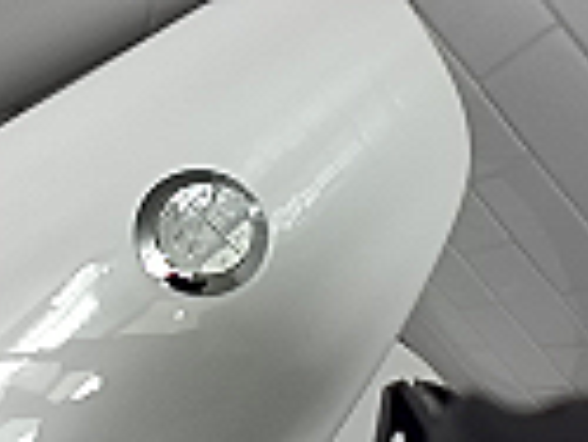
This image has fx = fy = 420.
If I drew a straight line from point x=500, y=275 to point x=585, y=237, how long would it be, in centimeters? My estimate is 11.0 cm.
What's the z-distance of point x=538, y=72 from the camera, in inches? Looks like 11.7 in.
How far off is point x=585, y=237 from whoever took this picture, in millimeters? 345 mm.
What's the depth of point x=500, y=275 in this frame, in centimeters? Looks like 44.2 cm.
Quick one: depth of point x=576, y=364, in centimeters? 44.6 cm from the camera.
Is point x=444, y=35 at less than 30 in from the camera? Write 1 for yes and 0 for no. 1
